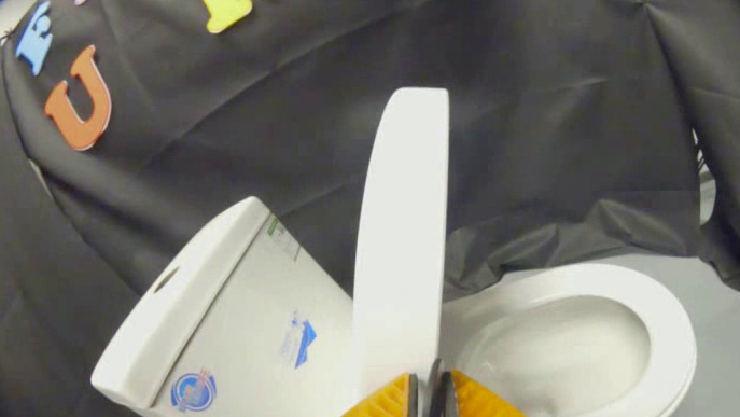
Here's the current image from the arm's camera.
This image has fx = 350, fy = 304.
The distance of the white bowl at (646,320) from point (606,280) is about 0.105 meters.
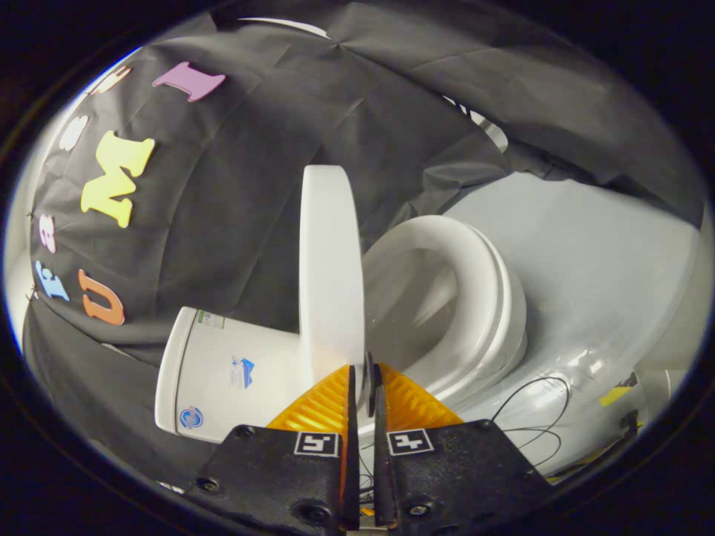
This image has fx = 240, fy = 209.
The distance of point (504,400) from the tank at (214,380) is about 0.622 meters.
